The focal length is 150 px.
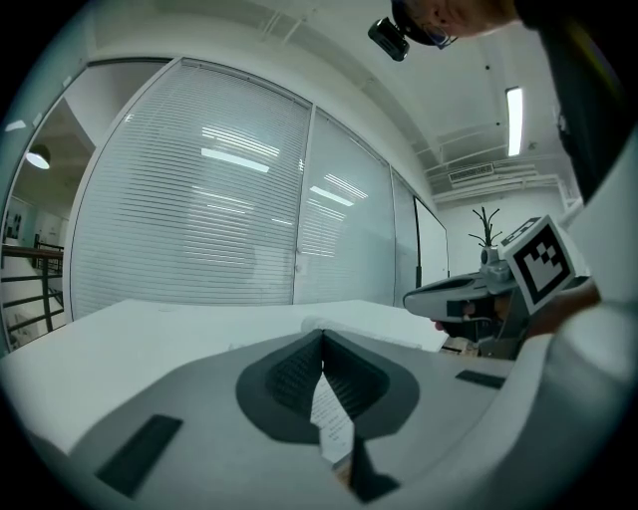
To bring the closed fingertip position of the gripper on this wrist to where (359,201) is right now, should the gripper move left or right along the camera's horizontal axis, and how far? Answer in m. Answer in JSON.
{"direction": "right", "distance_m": 0.298}

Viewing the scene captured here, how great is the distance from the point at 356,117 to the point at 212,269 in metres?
1.798

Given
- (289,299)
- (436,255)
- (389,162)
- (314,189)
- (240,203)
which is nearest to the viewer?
(240,203)

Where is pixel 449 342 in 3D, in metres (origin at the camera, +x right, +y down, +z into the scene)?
(1.874, 1.264, 1.586)

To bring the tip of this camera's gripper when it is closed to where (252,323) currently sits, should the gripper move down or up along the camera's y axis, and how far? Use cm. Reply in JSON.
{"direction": "down", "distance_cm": 15.7}

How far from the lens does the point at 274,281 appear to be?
0.694 m

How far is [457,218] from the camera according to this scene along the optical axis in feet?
8.091

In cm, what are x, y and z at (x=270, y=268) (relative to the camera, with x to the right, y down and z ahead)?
(-22.8, 6.4, 68.6)

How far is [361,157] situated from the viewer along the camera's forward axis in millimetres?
1160

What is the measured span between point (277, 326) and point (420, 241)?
106.8cm

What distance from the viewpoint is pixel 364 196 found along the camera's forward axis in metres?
1.134

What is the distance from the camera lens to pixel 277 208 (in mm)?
720

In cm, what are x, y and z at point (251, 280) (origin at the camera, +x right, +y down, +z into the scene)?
(-30.0, 11.3, 63.1)

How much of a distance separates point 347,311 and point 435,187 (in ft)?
11.879

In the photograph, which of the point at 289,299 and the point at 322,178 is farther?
the point at 322,178

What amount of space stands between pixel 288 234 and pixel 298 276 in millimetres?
220

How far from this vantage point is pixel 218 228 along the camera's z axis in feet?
1.829

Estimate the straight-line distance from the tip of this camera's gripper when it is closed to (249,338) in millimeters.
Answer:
314

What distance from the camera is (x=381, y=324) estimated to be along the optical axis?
1.604 feet

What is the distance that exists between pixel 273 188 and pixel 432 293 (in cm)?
76.9

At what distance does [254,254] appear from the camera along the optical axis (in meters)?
0.646

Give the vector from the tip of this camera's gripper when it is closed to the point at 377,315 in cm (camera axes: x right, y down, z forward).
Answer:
(24.3, 20.9, 49.2)

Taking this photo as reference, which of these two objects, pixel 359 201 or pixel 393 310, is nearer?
pixel 393 310

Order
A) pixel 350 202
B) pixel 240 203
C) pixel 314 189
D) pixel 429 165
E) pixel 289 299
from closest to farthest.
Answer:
1. pixel 240 203
2. pixel 289 299
3. pixel 314 189
4. pixel 350 202
5. pixel 429 165

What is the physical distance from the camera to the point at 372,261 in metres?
1.149

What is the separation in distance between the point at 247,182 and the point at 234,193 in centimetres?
8.6

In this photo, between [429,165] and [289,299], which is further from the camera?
[429,165]
